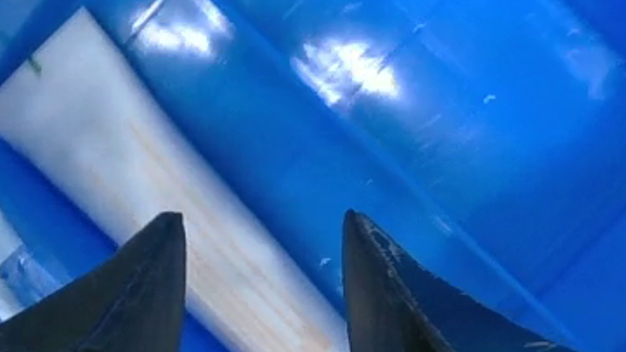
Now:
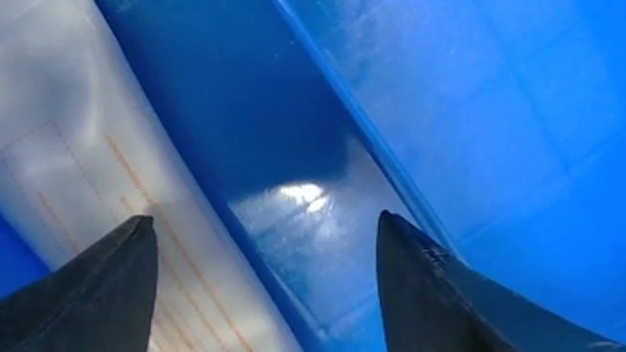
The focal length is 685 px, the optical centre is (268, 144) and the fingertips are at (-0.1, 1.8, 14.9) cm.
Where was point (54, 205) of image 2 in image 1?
[108, 188]
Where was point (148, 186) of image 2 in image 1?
[172, 169]
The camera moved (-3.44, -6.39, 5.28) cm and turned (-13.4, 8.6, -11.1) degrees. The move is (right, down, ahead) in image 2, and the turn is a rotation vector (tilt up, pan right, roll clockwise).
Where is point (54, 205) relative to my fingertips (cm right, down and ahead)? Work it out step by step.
Match in image 1: (108, 188)
Lens distortion: small
With the camera's turn undone = (108, 188) rotated by (13.4, -8.6, 11.1) degrees = (1, -19)
Parallax in y = -19 - 205 = -224 px
Pixels from centre = -19 - 144 = -163 px
Depth = (focal length × move down - pixels from centre × move ahead) / parallax = (685 × (-6.39) - (-163) × 5.28) / (-224) = (-4377.15 - (-860.64)) / (-224) = -3516.51 / (-224) = 15.7 cm
Right of the camera = (x - centre x) × depth / focal length = (54 - 268) × 15.7 / 685 = -4.9 cm
Down from the camera = (y - centre y) × depth / focal length = (205 - 144) × 15.7 / 685 = 1.4 cm
From the fingertips = (right, down, depth) - fingertips = (-4.9, 1.4, 15.7) - (-0.1, 1.8, 14.9) = (-4.8, -0.4, 0.8) cm
Between the fingers? maybe
